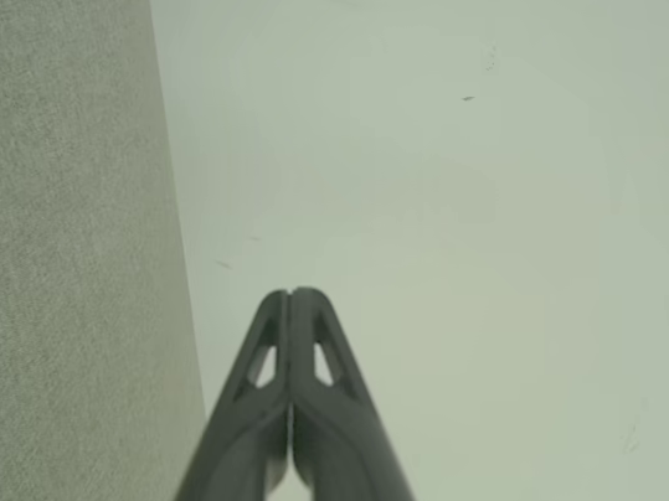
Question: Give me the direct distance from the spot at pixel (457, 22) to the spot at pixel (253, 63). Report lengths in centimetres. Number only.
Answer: 18

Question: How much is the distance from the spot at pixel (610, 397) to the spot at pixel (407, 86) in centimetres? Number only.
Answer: 38

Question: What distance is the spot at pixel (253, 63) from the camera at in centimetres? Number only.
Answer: 55

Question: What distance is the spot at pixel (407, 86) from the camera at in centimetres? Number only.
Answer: 56

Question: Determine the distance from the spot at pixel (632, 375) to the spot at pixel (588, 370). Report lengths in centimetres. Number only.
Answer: 4

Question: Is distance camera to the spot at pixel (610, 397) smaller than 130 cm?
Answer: Yep

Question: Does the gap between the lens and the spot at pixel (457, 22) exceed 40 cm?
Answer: Yep

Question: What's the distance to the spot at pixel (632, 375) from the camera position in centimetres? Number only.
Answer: 62

